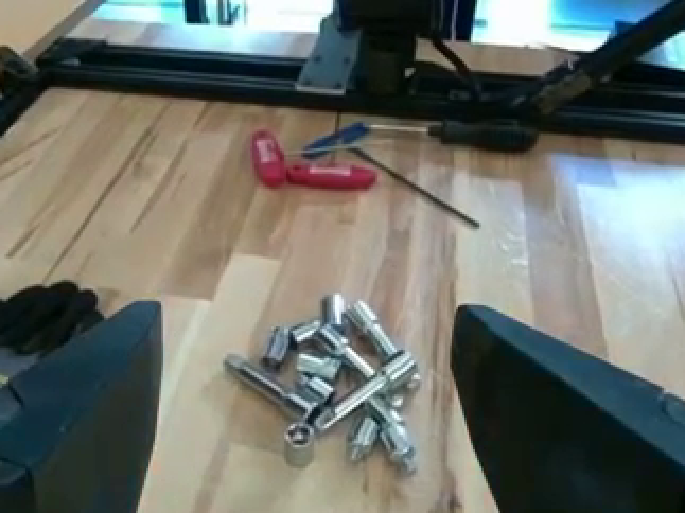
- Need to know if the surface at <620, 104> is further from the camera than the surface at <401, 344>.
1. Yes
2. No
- 1
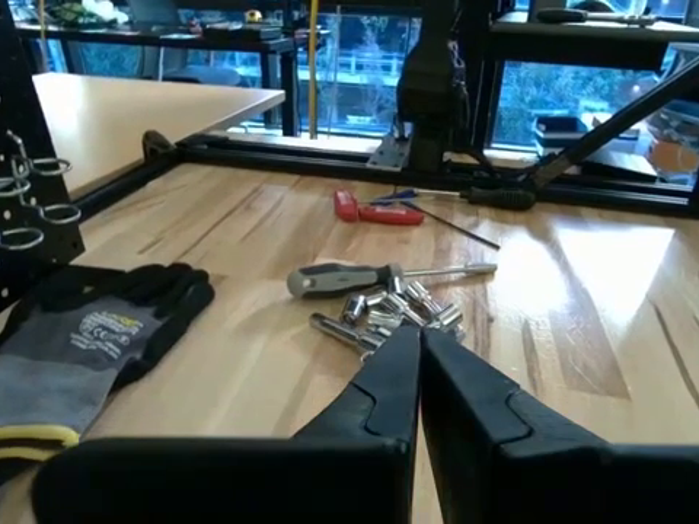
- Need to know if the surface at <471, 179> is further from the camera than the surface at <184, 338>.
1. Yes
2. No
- 1
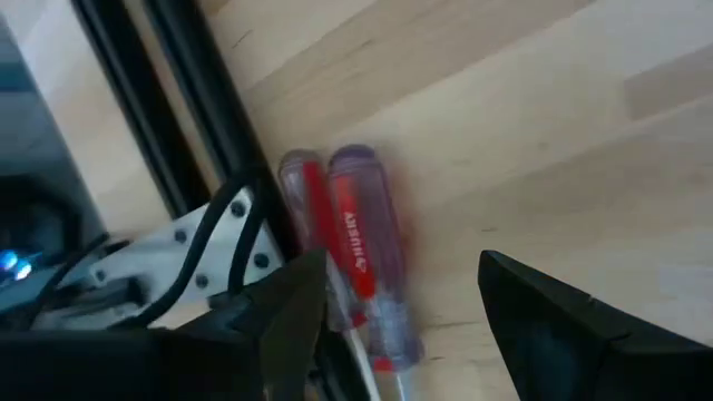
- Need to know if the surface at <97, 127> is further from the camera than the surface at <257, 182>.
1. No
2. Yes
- 2
